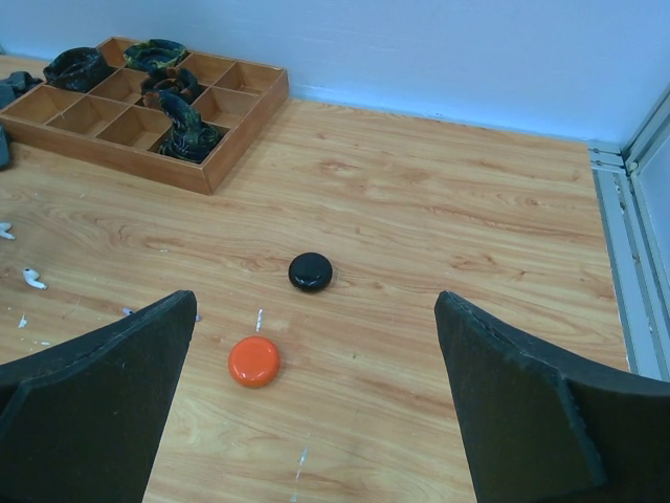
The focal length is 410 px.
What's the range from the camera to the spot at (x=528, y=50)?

Roughly 57.5 cm.

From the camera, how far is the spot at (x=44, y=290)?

Approximately 45.6 cm.

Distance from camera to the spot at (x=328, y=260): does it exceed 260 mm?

yes

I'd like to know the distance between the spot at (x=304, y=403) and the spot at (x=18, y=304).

33.7 cm or so.

